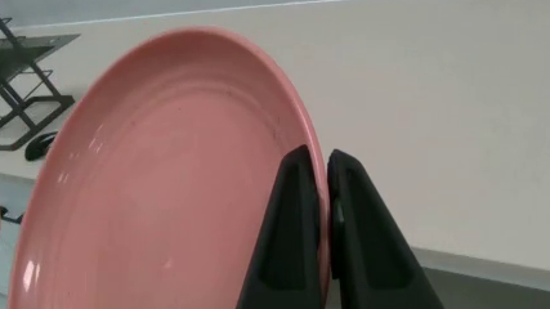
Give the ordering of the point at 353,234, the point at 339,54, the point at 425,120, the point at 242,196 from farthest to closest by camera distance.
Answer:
1. the point at 339,54
2. the point at 425,120
3. the point at 242,196
4. the point at 353,234

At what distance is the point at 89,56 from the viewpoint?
3.111 ft

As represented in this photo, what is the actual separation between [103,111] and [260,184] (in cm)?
8.9

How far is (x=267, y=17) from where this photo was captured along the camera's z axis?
2.769ft

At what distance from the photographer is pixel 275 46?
0.72 metres

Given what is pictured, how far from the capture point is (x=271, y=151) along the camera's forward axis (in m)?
0.14

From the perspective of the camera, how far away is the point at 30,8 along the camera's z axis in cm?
123.5

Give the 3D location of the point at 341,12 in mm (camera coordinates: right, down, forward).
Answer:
(120, -258, 766)

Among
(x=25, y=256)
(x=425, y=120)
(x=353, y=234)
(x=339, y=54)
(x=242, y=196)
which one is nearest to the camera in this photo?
(x=353, y=234)

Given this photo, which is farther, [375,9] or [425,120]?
[375,9]

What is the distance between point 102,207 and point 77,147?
0.03 meters

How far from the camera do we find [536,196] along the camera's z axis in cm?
35.7

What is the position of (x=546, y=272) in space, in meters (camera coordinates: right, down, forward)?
(0.206, 0.090, 0.303)

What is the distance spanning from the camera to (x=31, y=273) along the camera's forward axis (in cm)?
18.4

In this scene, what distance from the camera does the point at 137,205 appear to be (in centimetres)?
17.7

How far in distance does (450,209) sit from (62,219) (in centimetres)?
31.2

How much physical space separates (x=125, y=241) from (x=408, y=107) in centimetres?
40.2

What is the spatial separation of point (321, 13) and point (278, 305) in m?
0.78

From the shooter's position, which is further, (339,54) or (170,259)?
(339,54)

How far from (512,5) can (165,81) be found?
2.094ft

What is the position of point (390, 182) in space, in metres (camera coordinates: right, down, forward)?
(0.115, 0.028, 0.413)

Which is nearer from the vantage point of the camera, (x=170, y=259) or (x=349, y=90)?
(x=170, y=259)

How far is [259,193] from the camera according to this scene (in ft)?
0.47
